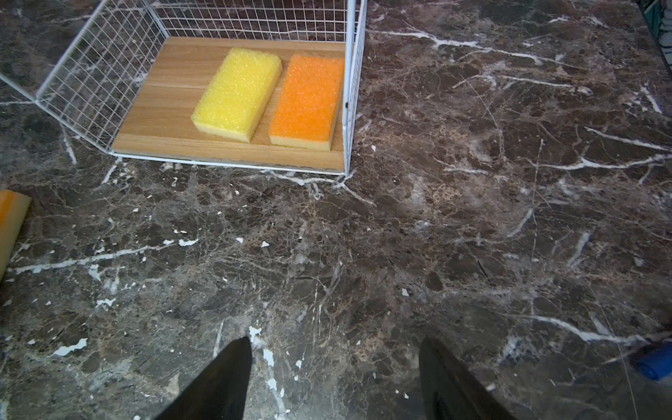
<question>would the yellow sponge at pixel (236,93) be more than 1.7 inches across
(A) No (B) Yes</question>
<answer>B</answer>
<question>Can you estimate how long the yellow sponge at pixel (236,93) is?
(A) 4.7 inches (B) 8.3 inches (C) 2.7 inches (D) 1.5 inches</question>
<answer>A</answer>
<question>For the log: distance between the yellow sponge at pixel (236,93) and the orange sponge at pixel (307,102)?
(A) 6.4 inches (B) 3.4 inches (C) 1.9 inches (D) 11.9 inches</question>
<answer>B</answer>
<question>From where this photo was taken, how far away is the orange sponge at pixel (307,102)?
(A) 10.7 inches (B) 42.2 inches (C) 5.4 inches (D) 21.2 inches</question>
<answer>A</answer>
